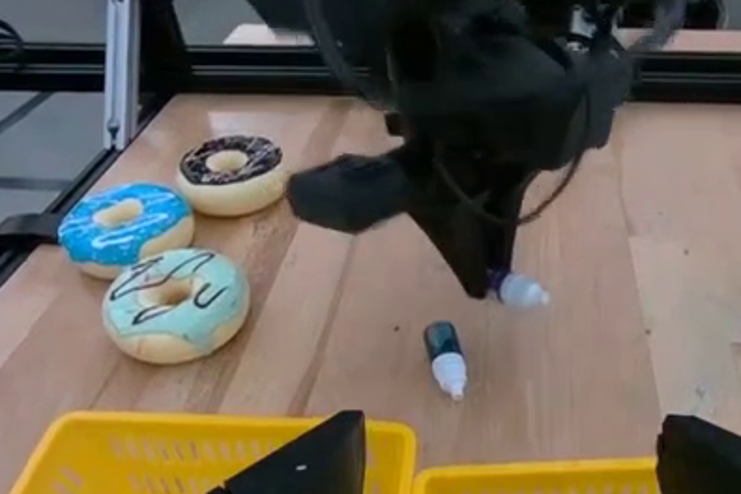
[request] Test item: indicate whether the bottle near x=450, y=367 is located left or right of the gripper. Reply in plain English.
[reply] left
[request] How much further along its pointing direction must the tool tip go to reach the level of the bottle near x=450, y=367? Reply in plain English.
[reply] It's 200mm.
